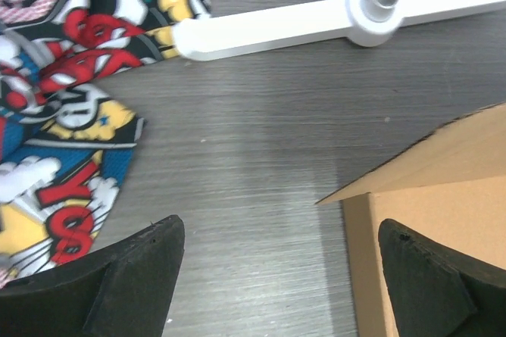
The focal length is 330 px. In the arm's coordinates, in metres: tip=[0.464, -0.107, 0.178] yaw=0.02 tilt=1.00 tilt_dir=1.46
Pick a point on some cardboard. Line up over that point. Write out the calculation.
Cardboard: at (498, 182)
Spot straight below the gripper: (247, 222)
Gap right in the image ≈ 0.274 m
Gap up in the image ≈ 0.044 m
Image right, in the arm's axes = (cos(yaw), sin(yaw)) = (cos(0.02), sin(0.02)) = (1.000, 0.020)
Image up, in the arm's axes = (-sin(yaw), cos(yaw)) = (-0.020, 1.000)
Move = gap right · image right + gap up · image up = 0.274 · (1.000, 0.020) + 0.044 · (-0.020, 1.000) = (0.273, 0.049) m
New position = tip + move = (0.464, -0.107) + (0.273, 0.049) = (0.737, -0.058) m
Length of the move = √(0.273² + 0.049²) = 0.277 m
Lined up already (within 0.02 m)? 0.277 ≥ 0.02, so no
